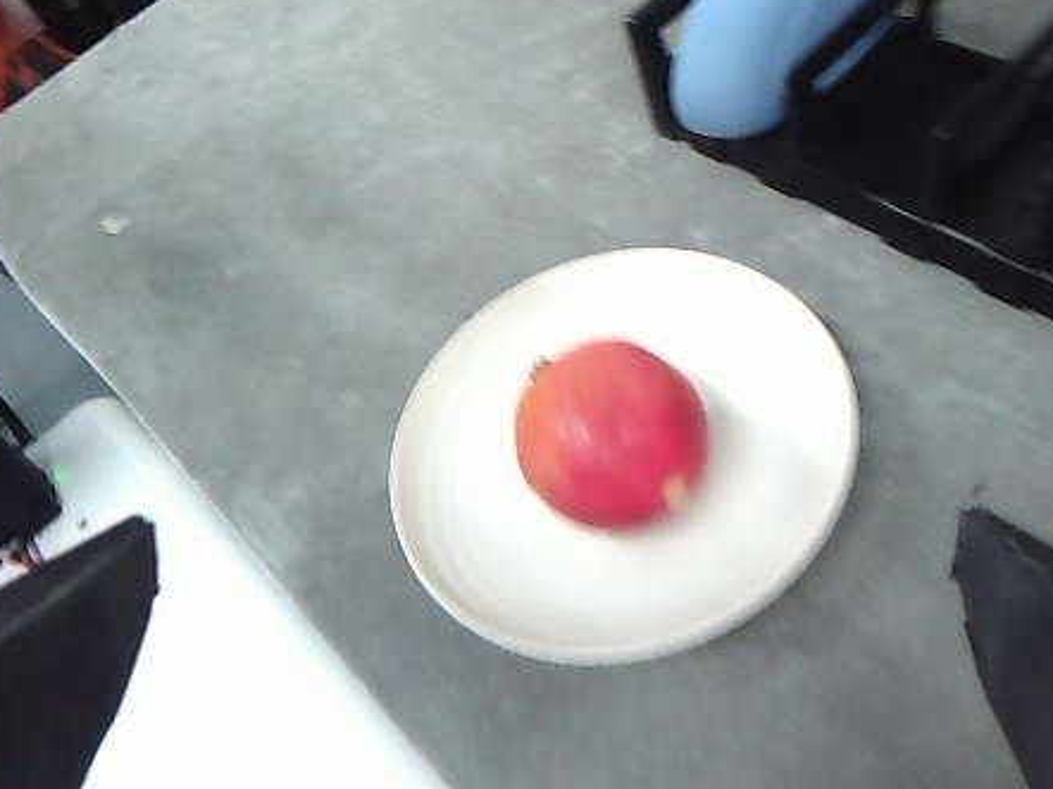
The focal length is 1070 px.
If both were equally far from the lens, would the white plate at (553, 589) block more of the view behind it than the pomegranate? yes
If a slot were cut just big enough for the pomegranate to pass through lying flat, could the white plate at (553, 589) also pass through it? no
